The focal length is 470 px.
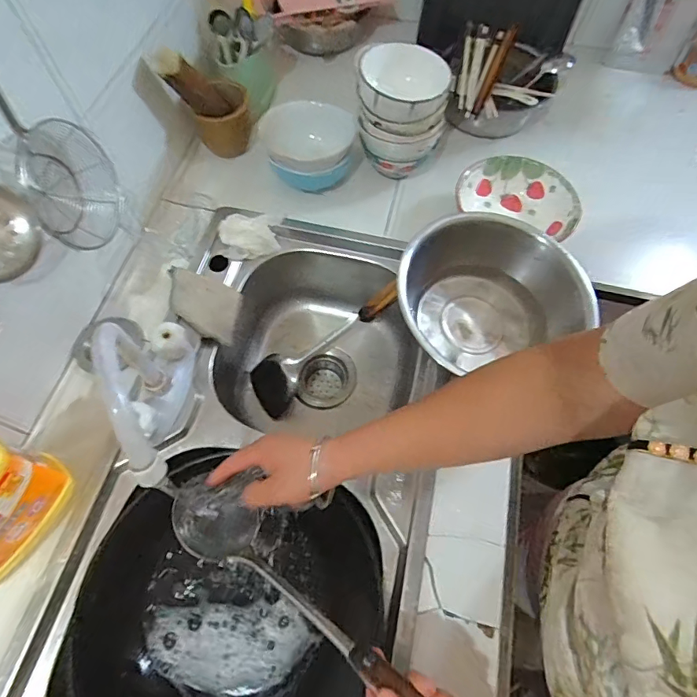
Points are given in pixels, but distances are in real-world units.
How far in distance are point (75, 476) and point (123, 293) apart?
267 mm

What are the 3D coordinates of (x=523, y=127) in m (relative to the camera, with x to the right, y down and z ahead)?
(0.294, -0.374, 0.765)

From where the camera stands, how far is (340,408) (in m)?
0.77

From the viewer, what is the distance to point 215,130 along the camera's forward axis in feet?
2.31

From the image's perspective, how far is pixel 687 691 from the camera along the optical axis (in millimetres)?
225

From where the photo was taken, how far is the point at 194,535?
526 mm

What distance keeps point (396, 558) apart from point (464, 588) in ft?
0.25

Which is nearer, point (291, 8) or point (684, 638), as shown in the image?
point (684, 638)

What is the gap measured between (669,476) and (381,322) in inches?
22.08

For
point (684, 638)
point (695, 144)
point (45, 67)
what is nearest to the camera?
point (684, 638)

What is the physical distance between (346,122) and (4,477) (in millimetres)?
639

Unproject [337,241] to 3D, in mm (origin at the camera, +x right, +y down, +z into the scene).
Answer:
(-19, -167, 705)

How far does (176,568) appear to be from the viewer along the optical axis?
595 millimetres

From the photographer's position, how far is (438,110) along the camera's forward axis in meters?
0.62

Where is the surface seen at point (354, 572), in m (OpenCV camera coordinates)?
(0.006, 0.274, 0.601)

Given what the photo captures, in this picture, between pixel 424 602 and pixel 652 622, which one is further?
pixel 424 602

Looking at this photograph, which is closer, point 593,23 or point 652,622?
point 652,622

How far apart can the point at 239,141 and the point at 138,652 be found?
70.2cm

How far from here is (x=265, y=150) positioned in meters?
0.73

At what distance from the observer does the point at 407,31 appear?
894 millimetres

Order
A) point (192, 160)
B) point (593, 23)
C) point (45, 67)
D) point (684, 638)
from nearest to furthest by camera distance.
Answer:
point (684, 638)
point (45, 67)
point (192, 160)
point (593, 23)

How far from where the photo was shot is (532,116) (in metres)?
0.75

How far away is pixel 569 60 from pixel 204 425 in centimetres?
82.7
